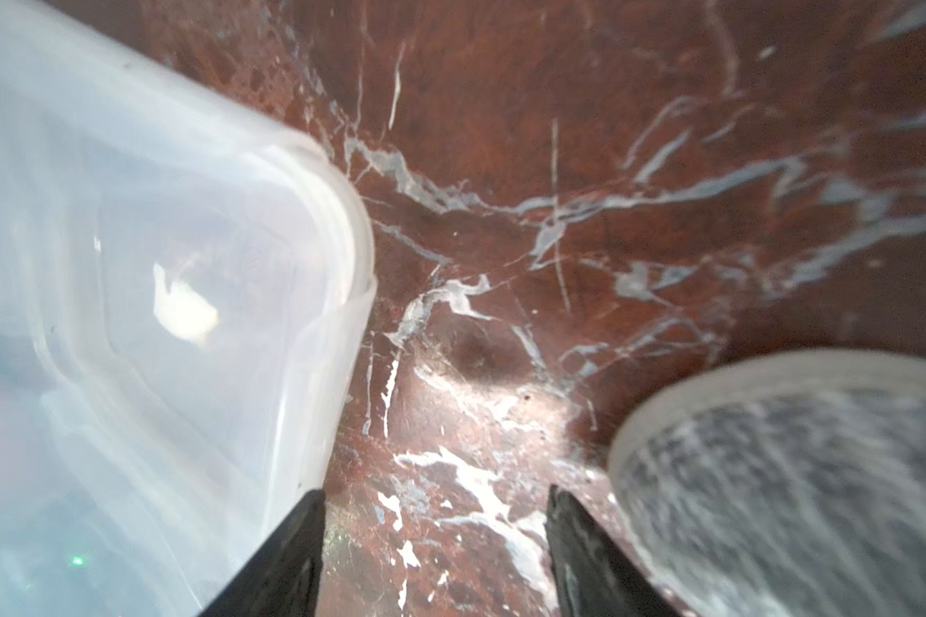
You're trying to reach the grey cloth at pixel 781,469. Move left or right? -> Right.
